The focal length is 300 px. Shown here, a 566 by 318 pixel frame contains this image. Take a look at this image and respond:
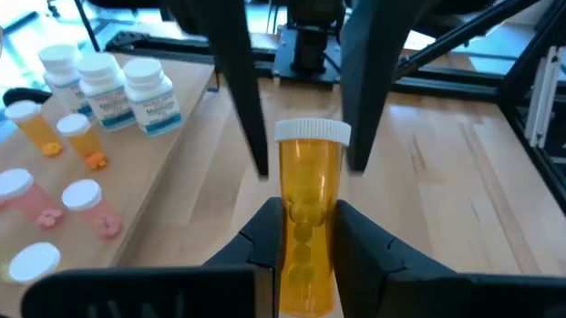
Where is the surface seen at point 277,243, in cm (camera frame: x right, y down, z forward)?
(-0.1, 2.0, 7.1)

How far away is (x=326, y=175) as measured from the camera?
10.4 centimetres

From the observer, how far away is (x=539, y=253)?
0.351 meters

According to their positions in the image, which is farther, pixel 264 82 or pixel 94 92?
pixel 264 82

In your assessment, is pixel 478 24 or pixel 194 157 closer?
pixel 194 157

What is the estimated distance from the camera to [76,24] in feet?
8.704

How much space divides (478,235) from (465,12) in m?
0.310

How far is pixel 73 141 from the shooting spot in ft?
0.978

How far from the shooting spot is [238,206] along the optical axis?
37.0cm

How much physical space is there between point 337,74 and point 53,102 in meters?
0.453

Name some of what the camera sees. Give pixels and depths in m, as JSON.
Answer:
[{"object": "orange bottle", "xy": [309, 215], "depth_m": 0.102}]

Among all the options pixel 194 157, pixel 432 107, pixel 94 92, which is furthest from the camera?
pixel 432 107

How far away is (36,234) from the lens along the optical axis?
0.911ft

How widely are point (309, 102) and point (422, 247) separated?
30.2 centimetres

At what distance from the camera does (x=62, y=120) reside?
0.294 metres

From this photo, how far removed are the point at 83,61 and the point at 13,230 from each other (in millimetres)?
188

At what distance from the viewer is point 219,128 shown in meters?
0.468

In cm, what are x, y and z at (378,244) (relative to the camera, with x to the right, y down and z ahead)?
(2.3, 2.0, 6.9)
